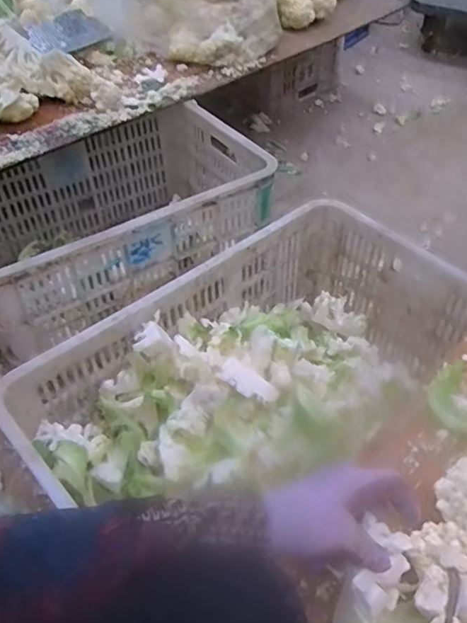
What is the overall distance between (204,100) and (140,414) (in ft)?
4.217

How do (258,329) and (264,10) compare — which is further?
(264,10)

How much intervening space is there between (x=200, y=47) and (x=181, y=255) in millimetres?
556

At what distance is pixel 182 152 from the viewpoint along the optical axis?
132.5 cm

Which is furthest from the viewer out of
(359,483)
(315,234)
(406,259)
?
(315,234)

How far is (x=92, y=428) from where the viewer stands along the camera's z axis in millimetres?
774

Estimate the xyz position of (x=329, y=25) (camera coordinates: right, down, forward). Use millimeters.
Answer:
(257, -752, 1487)

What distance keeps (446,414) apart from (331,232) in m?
0.491

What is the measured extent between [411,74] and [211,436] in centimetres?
181.0

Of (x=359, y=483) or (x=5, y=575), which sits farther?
(x=359, y=483)

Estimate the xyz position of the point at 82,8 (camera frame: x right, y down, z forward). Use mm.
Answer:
(-348, -696, 1341)

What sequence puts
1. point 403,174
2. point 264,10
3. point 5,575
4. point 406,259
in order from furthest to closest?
point 403,174 > point 264,10 > point 406,259 > point 5,575

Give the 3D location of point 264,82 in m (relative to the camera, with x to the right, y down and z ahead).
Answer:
(0.100, -0.706, 1.746)

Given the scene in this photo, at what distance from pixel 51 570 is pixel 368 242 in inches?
28.34

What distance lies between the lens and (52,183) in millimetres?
1168

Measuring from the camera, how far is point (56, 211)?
4.009 ft

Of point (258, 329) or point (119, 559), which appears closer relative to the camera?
point (119, 559)

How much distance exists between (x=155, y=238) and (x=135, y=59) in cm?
60.0

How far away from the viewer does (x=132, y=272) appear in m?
0.946

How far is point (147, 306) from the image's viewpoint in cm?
76.5

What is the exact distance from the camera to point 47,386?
28.48 inches

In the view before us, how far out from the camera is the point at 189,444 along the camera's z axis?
2.318 feet

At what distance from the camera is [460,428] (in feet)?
1.769
